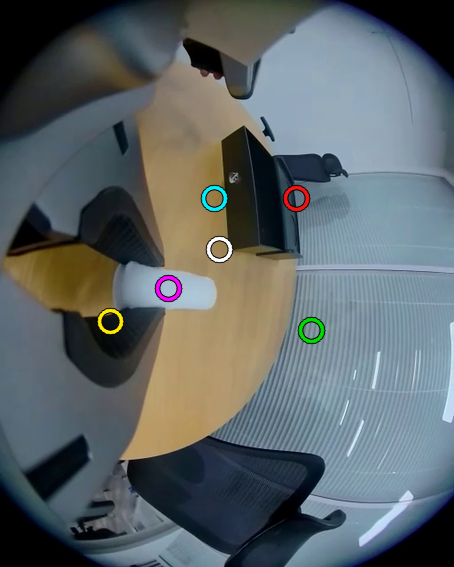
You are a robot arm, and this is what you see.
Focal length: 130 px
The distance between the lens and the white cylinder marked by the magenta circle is eight centimetres.
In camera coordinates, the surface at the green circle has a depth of fifty-three centimetres.
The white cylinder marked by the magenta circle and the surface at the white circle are thirteen centimetres apart.
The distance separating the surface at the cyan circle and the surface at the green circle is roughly sixty-two centimetres.
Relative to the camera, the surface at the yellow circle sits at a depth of six centimetres.
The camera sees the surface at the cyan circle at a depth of eighteen centimetres.
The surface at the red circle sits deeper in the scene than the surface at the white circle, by eighty-three centimetres.
